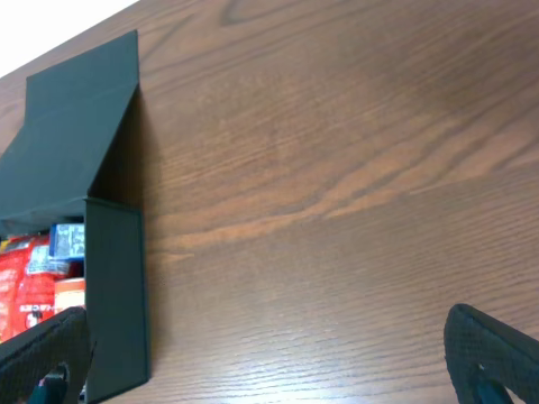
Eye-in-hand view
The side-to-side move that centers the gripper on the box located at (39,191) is 9.3 inches to the left.
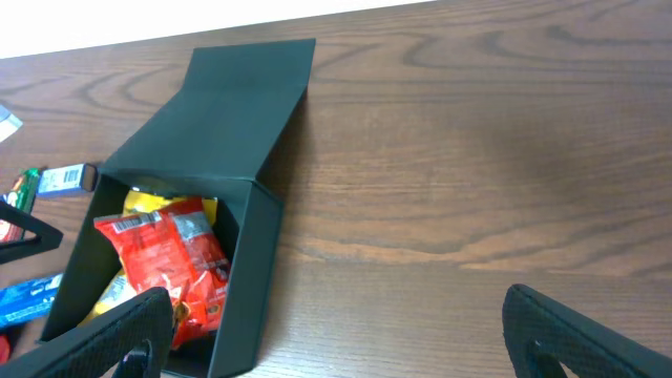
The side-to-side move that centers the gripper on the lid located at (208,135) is 5.8 inches to the left.
